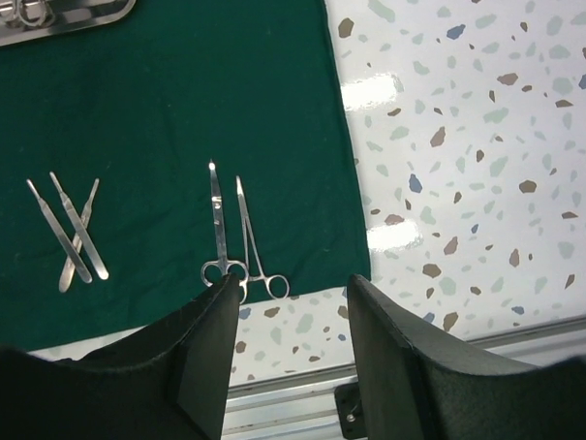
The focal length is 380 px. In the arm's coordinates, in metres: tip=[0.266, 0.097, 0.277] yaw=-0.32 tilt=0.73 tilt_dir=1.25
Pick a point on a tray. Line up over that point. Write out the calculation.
Tray: pixel (24, 19)
Spot straight below the gripper: (297, 218)
Offset right in the image ≈ -0.263 m
Offset up in the image ≈ 0.196 m
Image right, in the arm's axes = (cos(yaw), sin(yaw)) = (cos(-0.32), sin(-0.32)) = (0.949, -0.315)
Image up, in the arm's axes = (-sin(yaw), cos(yaw)) = (0.315, 0.949)
Move = offset right · image right + offset up · image up = -0.263 · (0.949, -0.315) + 0.196 · (0.315, 0.949) = (-0.188, 0.269) m
Goal = tip + move = (0.266, 0.097) + (-0.188, 0.269) = (0.078, 0.366) m
Length of the move = √((-0.188)² + 0.269²) = 0.328 m
Lined up before the move (within 0.02 m)? 0.328 ≥ 0.02, so no
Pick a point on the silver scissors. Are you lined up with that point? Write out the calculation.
Silver scissors: pixel (223, 264)
Spot straight below the gripper: (297, 218)
Offset right in the image ≈ -0.080 m
Offset up in the image ≈ -0.050 m
Image right, in the arm's axes = (cos(yaw), sin(yaw)) = (cos(-0.32), sin(-0.32)) = (0.949, -0.315)
Image up, in the arm's axes = (-sin(yaw), cos(yaw)) = (0.315, 0.949)
Move = offset right · image right + offset up · image up = -0.080 · (0.949, -0.315) + (-0.050) · (0.315, 0.949) = (-0.092, -0.022) m
Goal = tip + move = (0.266, 0.097) + (-0.092, -0.022) = (0.174, 0.075) m
Length of the move = √((-0.092)² + (-0.022)²) = 0.095 m
Lined up (within 0.02 m)? 0.095 ≥ 0.02, so no
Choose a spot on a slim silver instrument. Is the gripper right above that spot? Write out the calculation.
Slim silver instrument: pixel (46, 210)
Spot straight below the gripper: (297, 218)
Offset right in the image ≈ -0.269 m
Offset up in the image ≈ 0.010 m
Image right, in the arm's axes = (cos(yaw), sin(yaw)) = (cos(-0.32), sin(-0.32)) = (0.949, -0.315)
Image up, in the arm's axes = (-sin(yaw), cos(yaw)) = (0.315, 0.949)
Move = offset right · image right + offset up · image up = -0.269 · (0.949, -0.315) + 0.010 · (0.315, 0.949) = (-0.252, 0.094) m
Goal = tip + move = (0.266, 0.097) + (-0.252, 0.094) = (0.014, 0.191) m
Length of the move = √((-0.252)² + 0.094²) = 0.269 m
Lined up (within 0.02 m)? 0.269 ≥ 0.02, so no
